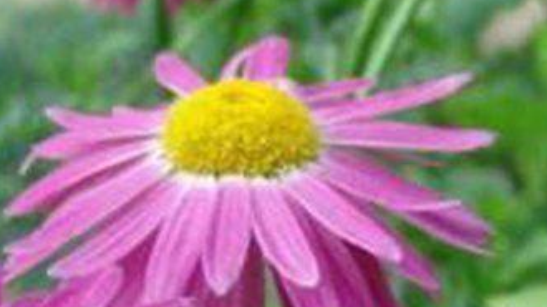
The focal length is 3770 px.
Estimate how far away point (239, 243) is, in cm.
41.9
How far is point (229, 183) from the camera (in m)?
0.431
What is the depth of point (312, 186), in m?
0.433
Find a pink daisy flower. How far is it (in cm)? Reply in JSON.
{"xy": [251, 199], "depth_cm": 42.8}
